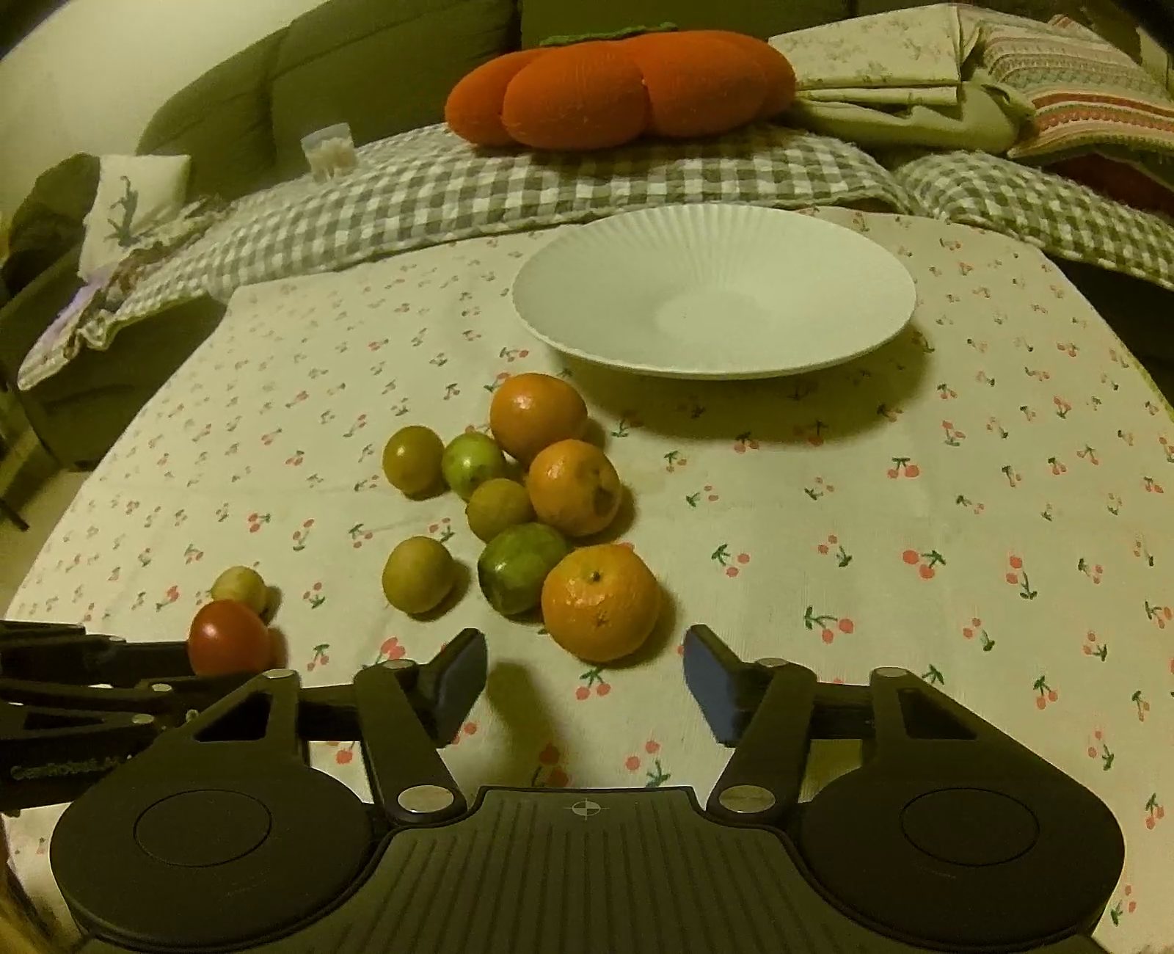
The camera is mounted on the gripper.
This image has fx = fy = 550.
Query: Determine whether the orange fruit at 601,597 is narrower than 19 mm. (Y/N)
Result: N
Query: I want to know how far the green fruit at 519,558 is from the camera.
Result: I'd say 177 mm.
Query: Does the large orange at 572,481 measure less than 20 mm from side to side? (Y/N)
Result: N
